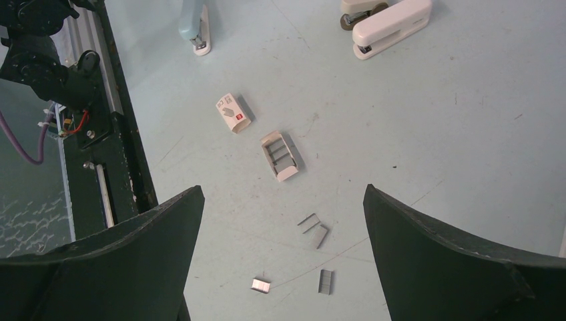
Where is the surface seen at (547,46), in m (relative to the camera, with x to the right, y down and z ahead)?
(0.310, -0.134, 0.337)

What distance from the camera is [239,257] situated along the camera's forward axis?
0.372 metres

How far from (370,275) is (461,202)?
129 mm

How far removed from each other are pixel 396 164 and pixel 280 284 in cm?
20.2

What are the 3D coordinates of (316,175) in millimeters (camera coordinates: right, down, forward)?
(40, 19, 374)

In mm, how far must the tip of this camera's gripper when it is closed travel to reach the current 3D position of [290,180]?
234

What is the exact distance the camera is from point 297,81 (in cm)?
42.2

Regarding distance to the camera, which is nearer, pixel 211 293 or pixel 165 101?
pixel 211 293

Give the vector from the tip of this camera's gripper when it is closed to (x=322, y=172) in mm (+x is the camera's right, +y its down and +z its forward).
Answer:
(50, -2, 223)

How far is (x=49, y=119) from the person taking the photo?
54.9cm

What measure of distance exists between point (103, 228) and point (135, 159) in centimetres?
11.8

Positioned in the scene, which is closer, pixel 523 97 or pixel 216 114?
pixel 523 97

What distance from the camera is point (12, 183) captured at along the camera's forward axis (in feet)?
1.750

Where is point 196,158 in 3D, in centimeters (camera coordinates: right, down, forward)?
(-13.4, -0.3, 43.5)

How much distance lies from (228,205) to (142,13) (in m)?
0.446

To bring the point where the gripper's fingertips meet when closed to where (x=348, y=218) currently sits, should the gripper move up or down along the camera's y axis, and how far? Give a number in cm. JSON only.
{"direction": "down", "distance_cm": 5.3}

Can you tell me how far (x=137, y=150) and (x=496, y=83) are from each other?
1.738ft

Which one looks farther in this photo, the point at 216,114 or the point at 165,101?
the point at 165,101

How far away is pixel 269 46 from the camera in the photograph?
0.455 meters

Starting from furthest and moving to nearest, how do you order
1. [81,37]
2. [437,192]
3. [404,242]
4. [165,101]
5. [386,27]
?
1. [81,37]
2. [165,101]
3. [386,27]
4. [437,192]
5. [404,242]

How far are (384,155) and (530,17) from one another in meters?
0.248

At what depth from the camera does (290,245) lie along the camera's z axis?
0.358 m

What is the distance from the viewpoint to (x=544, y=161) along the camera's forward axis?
306 millimetres

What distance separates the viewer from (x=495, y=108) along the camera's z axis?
334 millimetres

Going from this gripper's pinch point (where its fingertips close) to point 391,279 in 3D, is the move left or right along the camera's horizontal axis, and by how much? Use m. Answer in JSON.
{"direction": "right", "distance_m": 0.043}

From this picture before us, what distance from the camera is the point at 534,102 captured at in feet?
1.063

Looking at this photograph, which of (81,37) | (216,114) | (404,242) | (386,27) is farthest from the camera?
(81,37)
